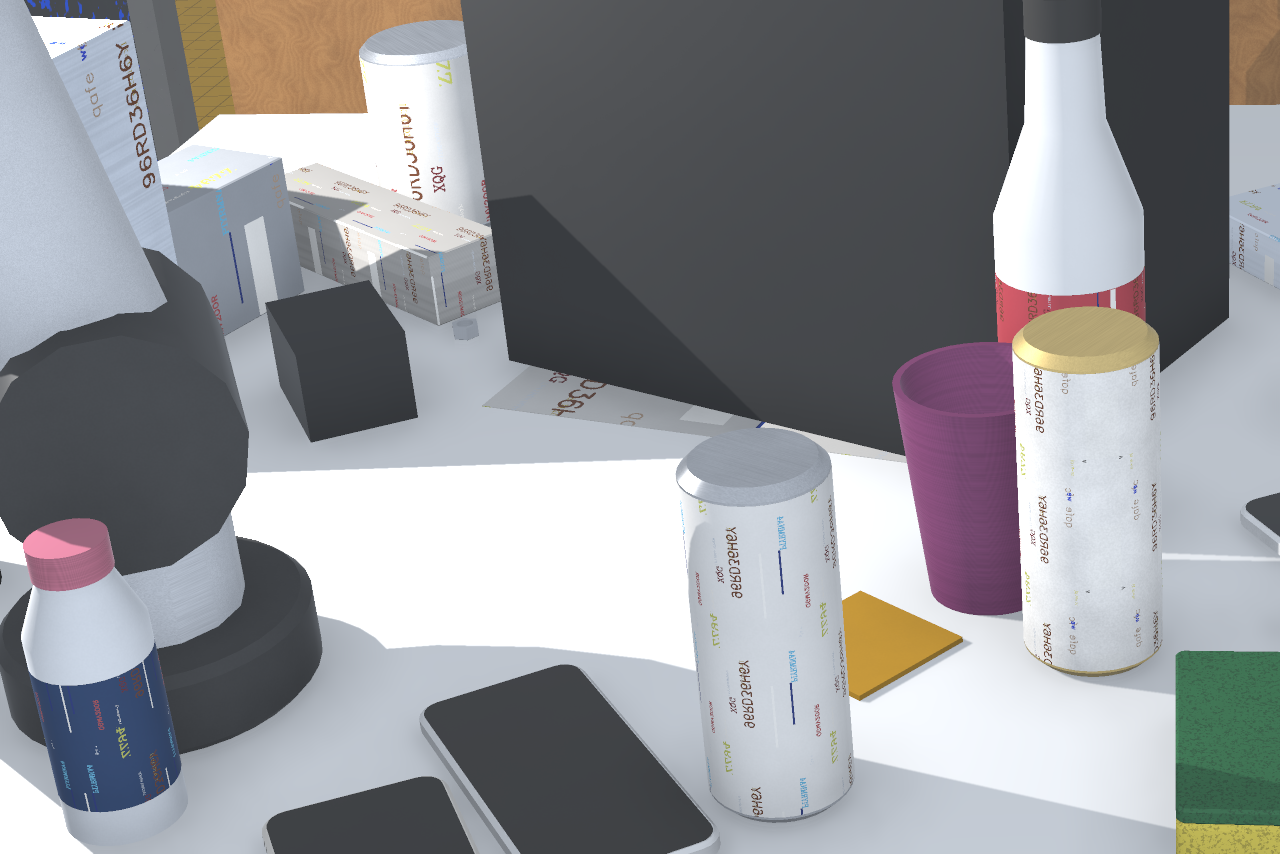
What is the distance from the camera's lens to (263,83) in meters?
1.73

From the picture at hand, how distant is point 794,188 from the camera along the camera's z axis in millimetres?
1108

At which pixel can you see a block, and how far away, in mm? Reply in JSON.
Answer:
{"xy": [341, 360], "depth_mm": 1197}

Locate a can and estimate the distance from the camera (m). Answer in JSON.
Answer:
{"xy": [767, 622], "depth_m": 0.844}

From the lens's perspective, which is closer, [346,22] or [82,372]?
[82,372]

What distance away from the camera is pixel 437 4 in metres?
1.67

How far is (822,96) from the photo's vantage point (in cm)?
107.8

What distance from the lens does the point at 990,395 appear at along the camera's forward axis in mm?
1013

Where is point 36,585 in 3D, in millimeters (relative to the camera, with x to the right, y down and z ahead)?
(-213, 56, 880)

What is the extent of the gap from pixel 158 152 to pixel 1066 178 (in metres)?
2.76

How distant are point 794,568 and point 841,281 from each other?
0.985 ft

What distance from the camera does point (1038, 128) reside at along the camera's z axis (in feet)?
3.21

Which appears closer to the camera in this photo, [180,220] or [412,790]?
[412,790]

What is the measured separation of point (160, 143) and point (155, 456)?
2.73 meters

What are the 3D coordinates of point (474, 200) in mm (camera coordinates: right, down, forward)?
(-95, -130, 1433)

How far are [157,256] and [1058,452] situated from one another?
36.3 centimetres

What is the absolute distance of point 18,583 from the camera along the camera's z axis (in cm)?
110.7

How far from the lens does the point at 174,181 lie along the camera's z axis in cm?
133.4
